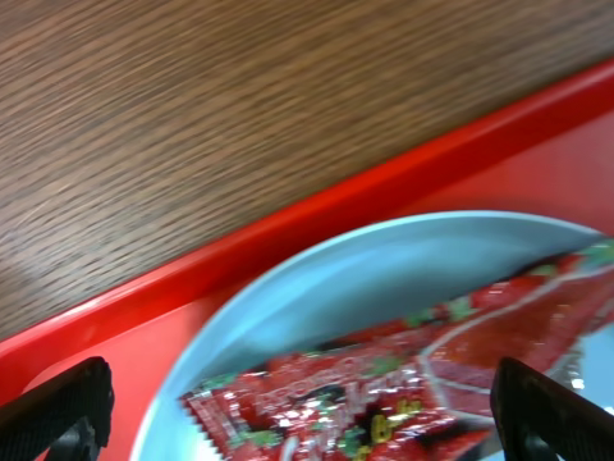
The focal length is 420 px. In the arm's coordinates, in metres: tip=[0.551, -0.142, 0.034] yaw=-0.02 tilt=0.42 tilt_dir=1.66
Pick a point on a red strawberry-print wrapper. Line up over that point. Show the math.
Red strawberry-print wrapper: at (374, 397)
Spot straight below the gripper: (306, 340)
Error right in the image ≈ 0.019 m
Error up in the image ≈ -0.016 m
Image right, in the arm's axes = (cos(yaw), sin(yaw)) = (cos(-0.02), sin(-0.02)) = (1.000, -0.020)
Image up, in the arm's axes = (-sin(yaw), cos(yaw)) = (0.020, 1.000)
Move = error right * image right + error up * image up = 0.019 * (1.000, -0.020) + (-0.016) * (0.020, 1.000) = (0.019, -0.016) m
Goal = tip + move = (0.551, -0.142) + (0.019, -0.016) = (0.570, -0.158) m
Length of the move = sqrt(0.019^2 + (-0.016)^2) = 0.025 m
Lined up before moving (within 0.02 m)? 0.025 >= 0.02, so no
